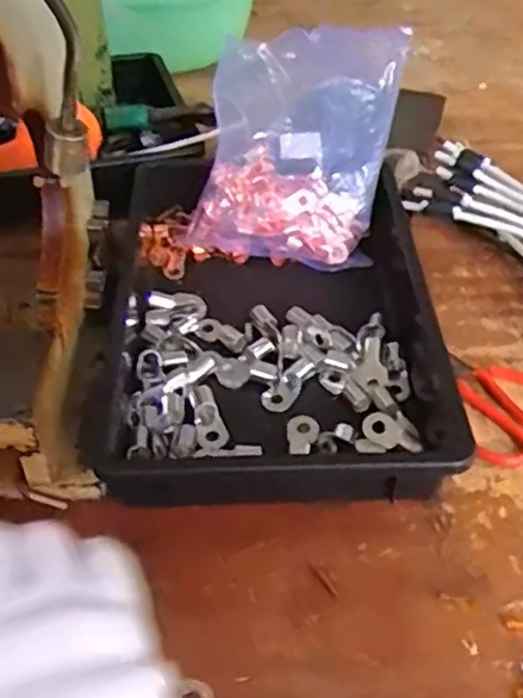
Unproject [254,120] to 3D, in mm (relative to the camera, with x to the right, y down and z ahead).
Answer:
(-7, -221, 715)

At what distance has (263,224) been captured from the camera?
669mm

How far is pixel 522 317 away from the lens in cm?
67.1

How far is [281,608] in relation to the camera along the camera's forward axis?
1.530 feet

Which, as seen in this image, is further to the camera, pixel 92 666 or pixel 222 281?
pixel 222 281

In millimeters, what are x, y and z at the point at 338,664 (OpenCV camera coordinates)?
(46, 187, 447)

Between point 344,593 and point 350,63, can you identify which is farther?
point 350,63

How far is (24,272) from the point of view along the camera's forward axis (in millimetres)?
646

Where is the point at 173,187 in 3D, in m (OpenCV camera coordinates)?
(-0.087, -0.159, 0.730)

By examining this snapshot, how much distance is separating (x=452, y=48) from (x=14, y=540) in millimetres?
992

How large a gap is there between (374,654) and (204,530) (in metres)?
0.13

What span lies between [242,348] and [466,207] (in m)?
0.27

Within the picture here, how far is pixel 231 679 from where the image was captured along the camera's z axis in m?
0.43

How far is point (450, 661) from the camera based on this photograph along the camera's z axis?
0.45 meters

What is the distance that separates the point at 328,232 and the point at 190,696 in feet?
1.34

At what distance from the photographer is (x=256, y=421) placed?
56.6 cm

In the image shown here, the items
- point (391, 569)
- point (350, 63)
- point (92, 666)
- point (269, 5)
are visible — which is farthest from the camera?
point (269, 5)

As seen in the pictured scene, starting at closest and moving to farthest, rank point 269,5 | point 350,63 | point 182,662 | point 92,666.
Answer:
point 92,666, point 182,662, point 350,63, point 269,5

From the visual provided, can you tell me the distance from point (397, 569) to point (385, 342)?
194 mm

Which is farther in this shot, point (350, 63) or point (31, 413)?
point (350, 63)

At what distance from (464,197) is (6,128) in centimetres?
45.7

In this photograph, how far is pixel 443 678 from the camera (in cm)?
44.2

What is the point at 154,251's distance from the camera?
705 millimetres
